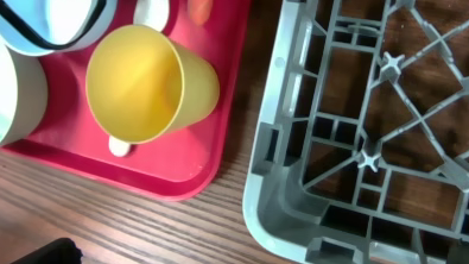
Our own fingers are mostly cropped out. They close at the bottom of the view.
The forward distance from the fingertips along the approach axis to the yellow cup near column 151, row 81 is 22 cm.
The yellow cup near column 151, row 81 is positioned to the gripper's left.
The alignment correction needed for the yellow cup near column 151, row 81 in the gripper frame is 9 cm to the left and 3 cm down.
